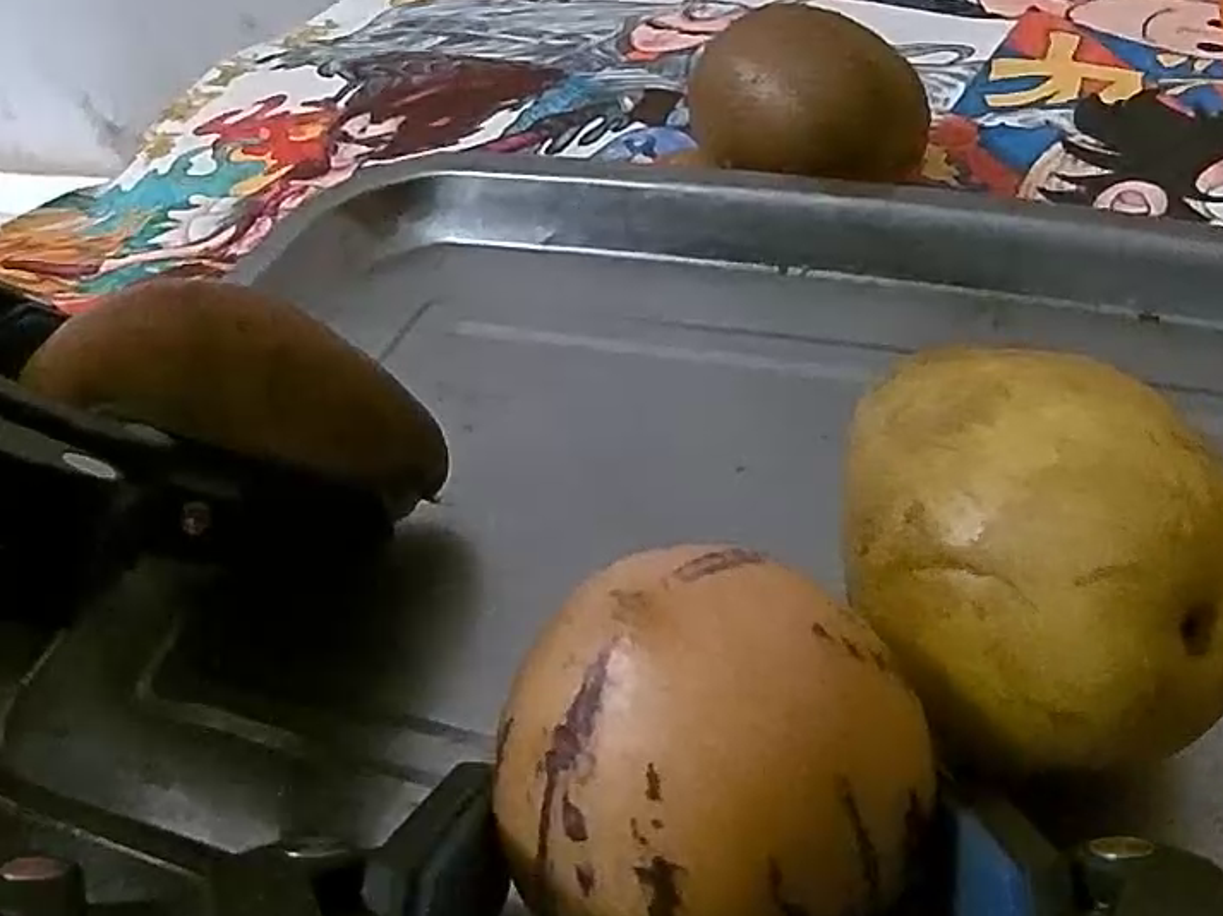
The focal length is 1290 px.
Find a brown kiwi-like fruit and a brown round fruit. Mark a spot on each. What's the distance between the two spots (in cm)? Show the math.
Brown kiwi-like fruit: at (793, 90), depth ≈ 30.5 cm
Brown round fruit: at (717, 755), depth ≈ 12.9 cm
Offset across the image ≈ 12.6 cm
Depth offset = 30.5 - 12.9 = 17.6 cm
Total distance = √(offset across the image² + depth offset²) = √(12.6² + 17.6²) = 21.6 cm
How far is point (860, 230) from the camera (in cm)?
28.0
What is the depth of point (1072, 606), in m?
0.146
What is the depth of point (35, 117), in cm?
104.2
